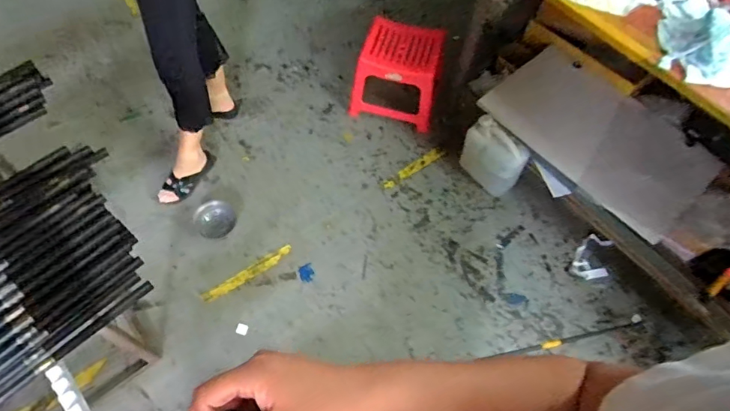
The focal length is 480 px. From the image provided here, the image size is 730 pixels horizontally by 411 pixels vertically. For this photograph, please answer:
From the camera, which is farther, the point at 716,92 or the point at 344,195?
the point at 344,195

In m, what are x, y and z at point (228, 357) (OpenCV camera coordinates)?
(-0.394, 0.436, 1.374)

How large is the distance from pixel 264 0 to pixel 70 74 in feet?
2.636

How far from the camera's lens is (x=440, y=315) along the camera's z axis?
1417 millimetres

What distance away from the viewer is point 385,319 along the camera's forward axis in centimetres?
140.4

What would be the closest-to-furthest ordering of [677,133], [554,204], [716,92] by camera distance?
1. [716,92]
2. [677,133]
3. [554,204]

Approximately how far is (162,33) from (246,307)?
793 millimetres

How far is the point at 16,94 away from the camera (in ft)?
3.418

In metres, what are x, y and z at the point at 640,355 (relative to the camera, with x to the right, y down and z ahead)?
(0.787, 0.427, 1.377)

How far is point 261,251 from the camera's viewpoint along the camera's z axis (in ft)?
4.960

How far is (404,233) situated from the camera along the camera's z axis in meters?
1.535

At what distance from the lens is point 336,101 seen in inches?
68.65

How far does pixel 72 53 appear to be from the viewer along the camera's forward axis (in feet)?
5.802

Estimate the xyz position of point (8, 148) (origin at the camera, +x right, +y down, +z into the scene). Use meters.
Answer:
(-1.119, -0.178, 1.488)

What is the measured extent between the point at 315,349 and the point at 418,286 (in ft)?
1.180

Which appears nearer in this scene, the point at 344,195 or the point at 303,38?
the point at 344,195

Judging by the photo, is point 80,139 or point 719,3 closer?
point 719,3

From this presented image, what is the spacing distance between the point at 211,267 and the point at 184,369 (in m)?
0.302

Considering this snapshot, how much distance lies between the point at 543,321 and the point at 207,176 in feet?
3.777

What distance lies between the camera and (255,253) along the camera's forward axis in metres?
1.510

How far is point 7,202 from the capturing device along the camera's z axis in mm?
908

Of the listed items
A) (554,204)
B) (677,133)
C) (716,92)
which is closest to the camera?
(716,92)

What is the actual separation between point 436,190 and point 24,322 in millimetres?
1169
